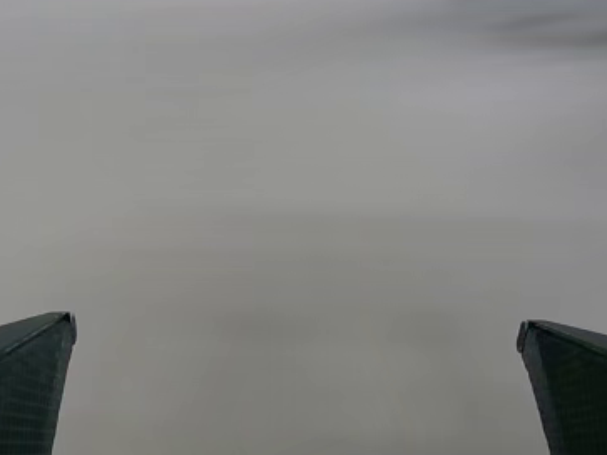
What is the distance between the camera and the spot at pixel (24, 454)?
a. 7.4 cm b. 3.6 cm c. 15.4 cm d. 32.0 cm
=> a.
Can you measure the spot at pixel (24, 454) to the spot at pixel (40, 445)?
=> 0.7 cm.
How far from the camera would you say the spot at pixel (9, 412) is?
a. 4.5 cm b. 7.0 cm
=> b.
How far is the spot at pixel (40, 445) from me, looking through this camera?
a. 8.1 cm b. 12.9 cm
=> a.
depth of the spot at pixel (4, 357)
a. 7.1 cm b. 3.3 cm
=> a.
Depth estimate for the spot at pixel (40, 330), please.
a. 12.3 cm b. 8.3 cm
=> b.
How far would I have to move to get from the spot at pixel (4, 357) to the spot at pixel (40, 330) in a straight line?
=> 1.2 cm.
